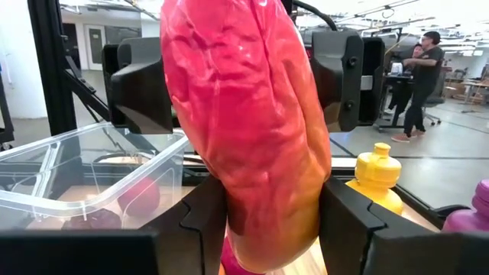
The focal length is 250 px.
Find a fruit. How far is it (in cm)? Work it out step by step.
Location: (267, 221)
Opposite edges: (190, 142), (322, 114)
Size in the image = √((322 - 190)² + (142 - 114)²) = 135 px
Actual size ≈ 4.8 cm
Depth = focal length · actual size / size in the image = 250 · 4.8 / 135 = 8.9 cm
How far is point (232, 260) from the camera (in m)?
0.308
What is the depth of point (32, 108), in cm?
333.8
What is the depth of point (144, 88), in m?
0.123
